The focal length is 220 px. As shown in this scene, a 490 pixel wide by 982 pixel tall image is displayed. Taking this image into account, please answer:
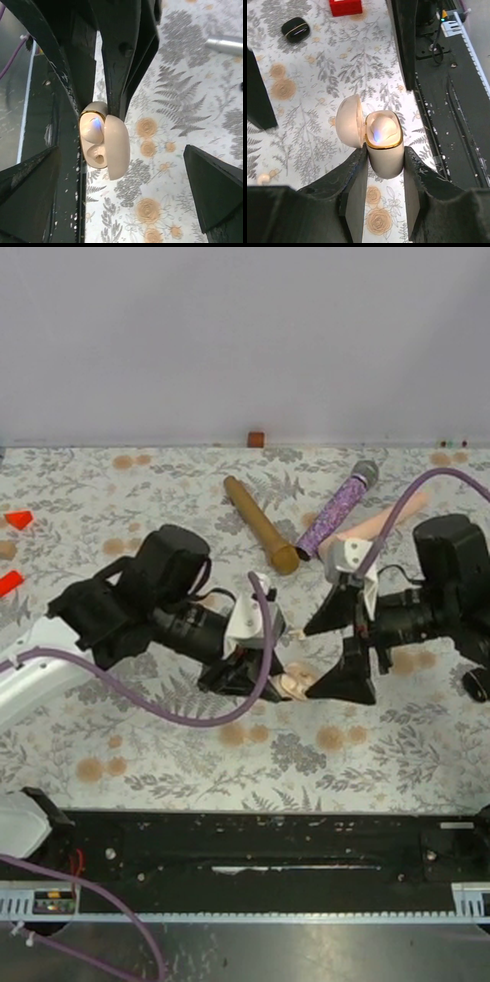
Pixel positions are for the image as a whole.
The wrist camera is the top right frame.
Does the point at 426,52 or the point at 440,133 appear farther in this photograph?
the point at 426,52

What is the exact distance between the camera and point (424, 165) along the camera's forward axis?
0.103 meters

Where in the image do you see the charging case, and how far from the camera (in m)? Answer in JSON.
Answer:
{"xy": [384, 144], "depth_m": 0.122}

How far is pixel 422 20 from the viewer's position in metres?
0.419

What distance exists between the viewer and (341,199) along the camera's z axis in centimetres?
6.7

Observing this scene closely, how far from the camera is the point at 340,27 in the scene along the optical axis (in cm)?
45.6

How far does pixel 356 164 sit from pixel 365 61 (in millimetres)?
351

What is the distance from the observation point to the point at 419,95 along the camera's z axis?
400 millimetres

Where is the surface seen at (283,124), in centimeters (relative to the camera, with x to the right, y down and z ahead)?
(-15.0, 0.6, 40.2)

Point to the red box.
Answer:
(345, 6)

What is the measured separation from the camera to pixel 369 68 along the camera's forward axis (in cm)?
42.4

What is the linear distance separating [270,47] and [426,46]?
31.0cm

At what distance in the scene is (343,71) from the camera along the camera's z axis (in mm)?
426

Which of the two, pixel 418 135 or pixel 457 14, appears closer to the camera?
pixel 418 135

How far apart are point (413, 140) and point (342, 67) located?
0.636 feet

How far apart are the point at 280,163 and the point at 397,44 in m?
0.338

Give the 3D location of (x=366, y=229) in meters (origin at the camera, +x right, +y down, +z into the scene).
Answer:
(-0.002, 0.169, 0.340)

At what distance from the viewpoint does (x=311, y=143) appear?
0.388 meters

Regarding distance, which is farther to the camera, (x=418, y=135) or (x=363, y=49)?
(x=363, y=49)
